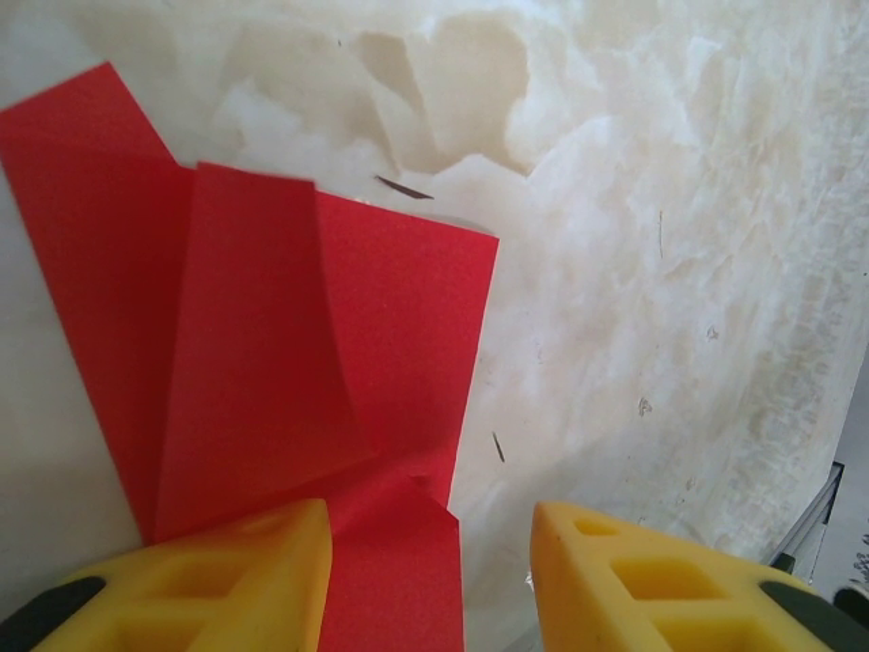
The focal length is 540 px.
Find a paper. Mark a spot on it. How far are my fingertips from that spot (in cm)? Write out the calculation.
Where the fingertips would meet: at (430, 525), depth ≈ 9.4 cm
Paper: at (273, 333), depth ≈ 7.7 cm
Forward = object depth - fingertip depth = 7.7 - 9.4 = -1.7 cm
Right of the fingertips ≈ -2.3 cm
Down from the fingertips ≈ -3.4 cm
Straight-line distance = √(forward² + right² + down²) = √((-1.7)² + (-2.3)² + (-3.4)²) = 4.4 cm
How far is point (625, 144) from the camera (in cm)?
13.2
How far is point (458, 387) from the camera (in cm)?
10.8
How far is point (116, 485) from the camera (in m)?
0.069
